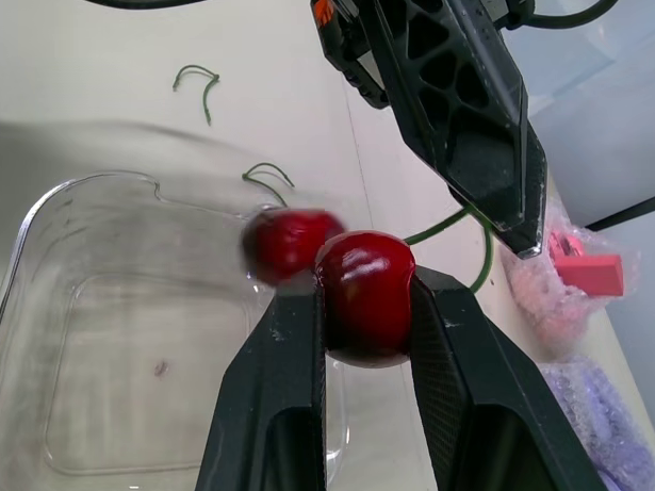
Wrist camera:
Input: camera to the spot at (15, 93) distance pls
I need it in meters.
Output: Close to 0.251 m.
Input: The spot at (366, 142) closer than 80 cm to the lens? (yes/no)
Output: Yes
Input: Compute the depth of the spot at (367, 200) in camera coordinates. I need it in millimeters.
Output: 390 mm or so.
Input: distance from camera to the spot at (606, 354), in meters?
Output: 0.497 m, roughly.
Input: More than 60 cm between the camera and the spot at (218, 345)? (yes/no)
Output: No
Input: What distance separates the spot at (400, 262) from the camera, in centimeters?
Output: I'd say 9.0 cm.
